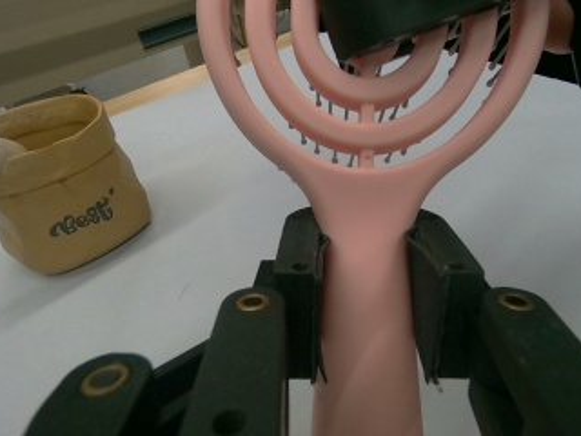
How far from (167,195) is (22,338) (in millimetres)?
122

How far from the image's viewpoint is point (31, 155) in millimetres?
203

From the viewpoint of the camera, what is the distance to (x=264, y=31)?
7.8 centimetres

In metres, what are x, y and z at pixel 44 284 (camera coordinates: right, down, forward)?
(-0.145, 0.039, 0.245)

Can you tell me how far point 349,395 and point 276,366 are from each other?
30mm

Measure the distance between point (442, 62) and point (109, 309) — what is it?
371mm

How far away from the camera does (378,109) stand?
0.077 metres

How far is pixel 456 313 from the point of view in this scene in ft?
0.225

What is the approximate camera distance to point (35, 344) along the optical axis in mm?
214

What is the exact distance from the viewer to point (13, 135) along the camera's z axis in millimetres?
247

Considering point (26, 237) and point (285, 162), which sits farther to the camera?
point (26, 237)

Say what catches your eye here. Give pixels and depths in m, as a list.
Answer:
- handle (367,300): 0.082 m

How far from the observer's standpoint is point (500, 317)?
61mm

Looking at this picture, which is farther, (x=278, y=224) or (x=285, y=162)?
(x=278, y=224)

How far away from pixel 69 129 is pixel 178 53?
204.6cm

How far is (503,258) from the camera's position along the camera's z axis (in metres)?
0.206

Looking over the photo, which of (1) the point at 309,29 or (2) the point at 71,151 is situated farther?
(2) the point at 71,151

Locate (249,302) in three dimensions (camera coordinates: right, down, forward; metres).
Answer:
(-0.007, 0.015, 0.072)
